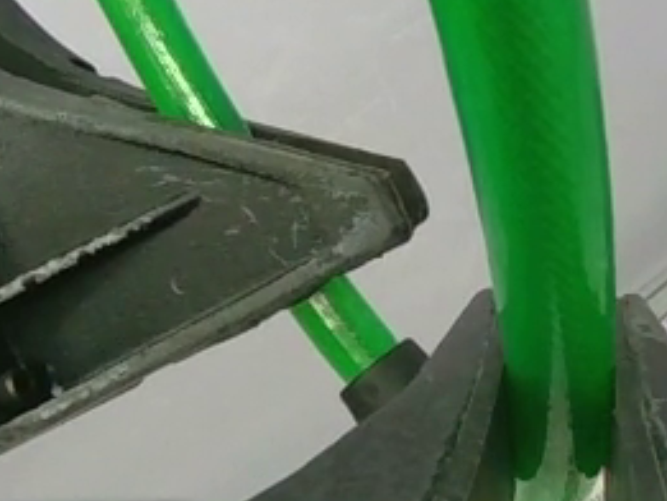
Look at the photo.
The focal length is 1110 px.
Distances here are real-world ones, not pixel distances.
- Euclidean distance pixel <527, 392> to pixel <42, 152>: 12.4 centimetres.
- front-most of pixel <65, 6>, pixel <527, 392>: Pixel <527, 392>.
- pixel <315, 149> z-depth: 20.1 centimetres.
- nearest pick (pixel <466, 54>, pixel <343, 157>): Pixel <466, 54>.
